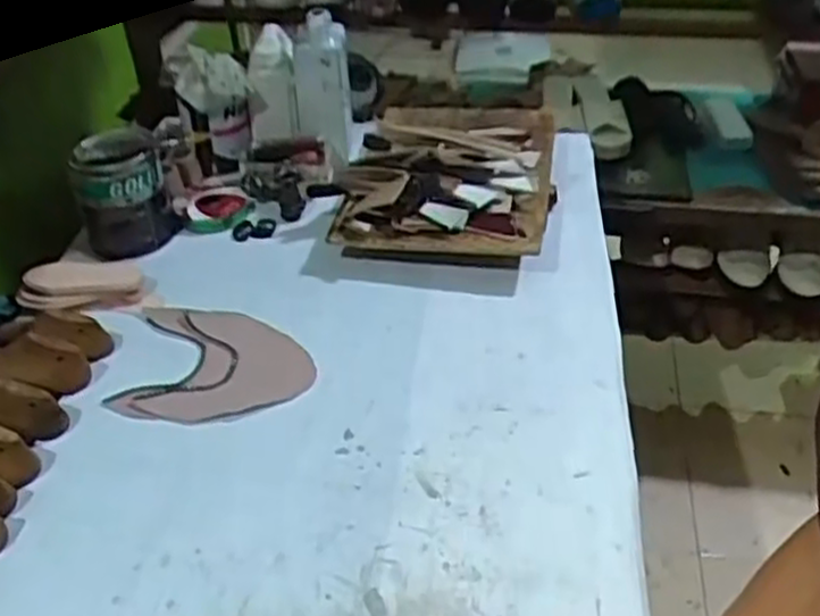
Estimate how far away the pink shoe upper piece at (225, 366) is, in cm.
90.8
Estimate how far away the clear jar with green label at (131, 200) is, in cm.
104.4
